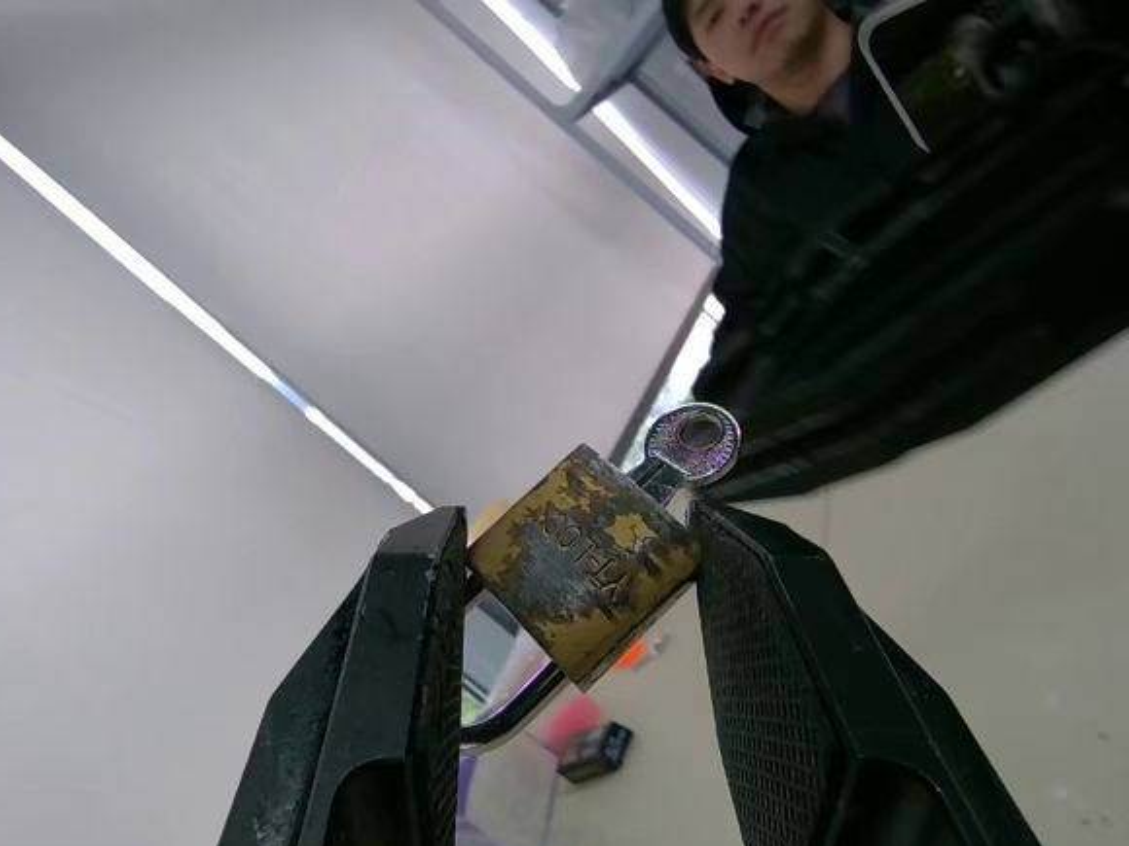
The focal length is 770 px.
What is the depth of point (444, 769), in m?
0.074
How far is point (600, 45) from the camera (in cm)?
131.8
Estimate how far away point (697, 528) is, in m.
0.106
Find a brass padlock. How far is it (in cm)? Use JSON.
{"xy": [586, 559], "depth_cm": 10.2}
